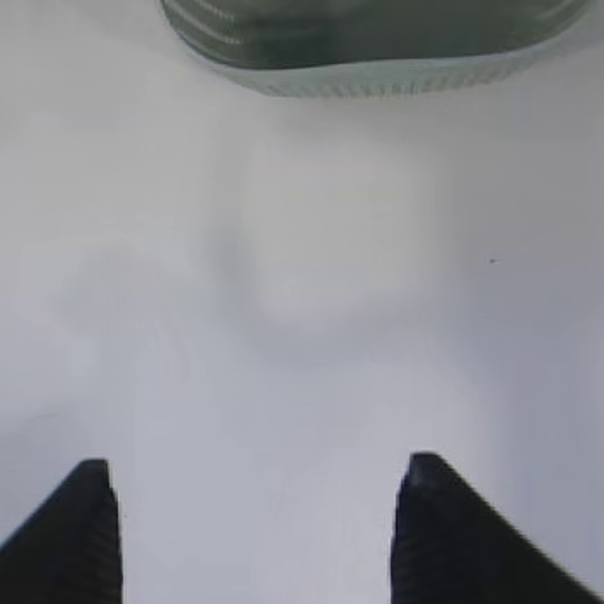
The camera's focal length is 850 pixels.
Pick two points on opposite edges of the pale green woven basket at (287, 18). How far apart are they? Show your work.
Physical size ≈ 13.7 cm
Opposite edges: (164, 7), (589, 7)
Size in pixels = 589 - 164 = 425 px
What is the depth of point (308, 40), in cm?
36.5
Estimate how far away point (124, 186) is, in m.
0.383
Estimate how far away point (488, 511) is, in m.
0.100
